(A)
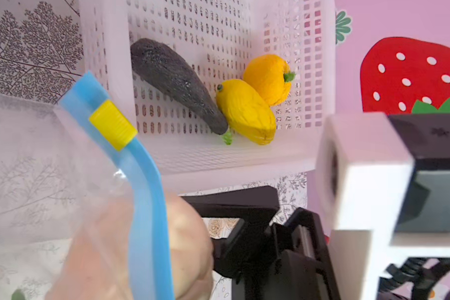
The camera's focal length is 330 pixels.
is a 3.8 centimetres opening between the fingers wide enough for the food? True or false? false
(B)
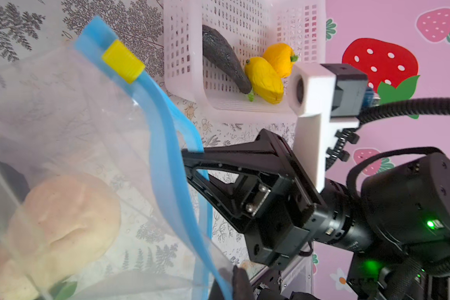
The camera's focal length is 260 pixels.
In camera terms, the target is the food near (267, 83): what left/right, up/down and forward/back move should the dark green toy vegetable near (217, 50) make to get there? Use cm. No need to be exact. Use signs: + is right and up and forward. +8, -3, +9
